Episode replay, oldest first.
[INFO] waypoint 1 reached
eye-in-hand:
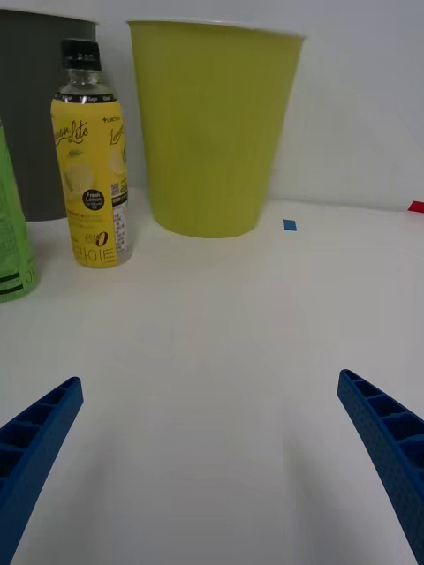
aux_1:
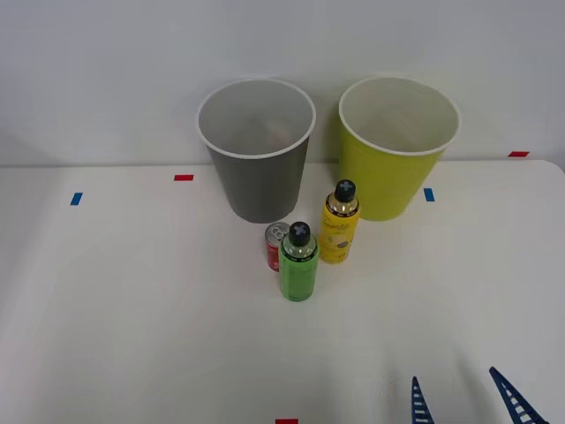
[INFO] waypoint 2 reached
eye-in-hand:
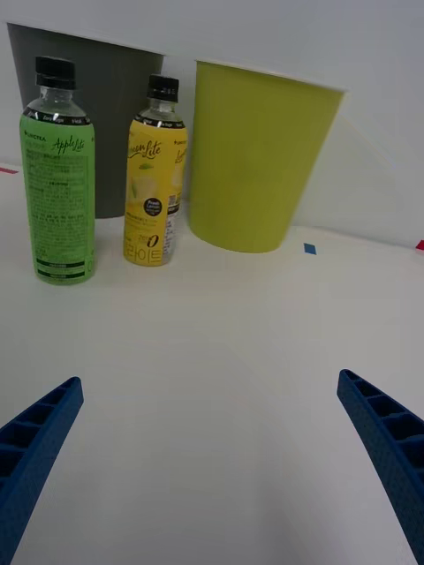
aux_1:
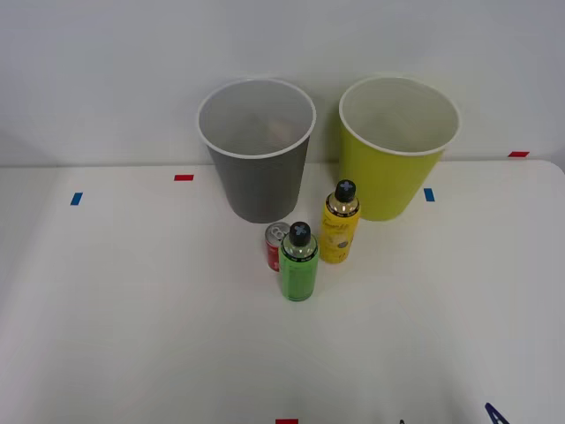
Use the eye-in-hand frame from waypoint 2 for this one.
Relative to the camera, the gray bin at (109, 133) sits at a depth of 46.1 centimeters.
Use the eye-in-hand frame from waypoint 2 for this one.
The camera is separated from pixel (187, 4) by 49.6 centimeters.
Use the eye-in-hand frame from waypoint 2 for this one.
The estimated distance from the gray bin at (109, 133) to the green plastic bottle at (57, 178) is 18.7 centimeters.
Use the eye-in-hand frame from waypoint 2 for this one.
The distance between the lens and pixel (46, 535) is 18.3 centimeters.
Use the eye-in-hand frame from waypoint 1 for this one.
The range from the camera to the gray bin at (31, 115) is 39.2 centimeters.
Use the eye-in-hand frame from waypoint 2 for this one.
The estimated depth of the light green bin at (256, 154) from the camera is 43.1 centimeters.
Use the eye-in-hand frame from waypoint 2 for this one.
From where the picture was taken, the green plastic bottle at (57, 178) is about 30.7 centimeters away.
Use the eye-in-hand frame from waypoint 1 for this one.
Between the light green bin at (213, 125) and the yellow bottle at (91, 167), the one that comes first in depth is the yellow bottle.
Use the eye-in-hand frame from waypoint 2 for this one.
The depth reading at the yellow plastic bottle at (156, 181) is 37.4 centimeters.
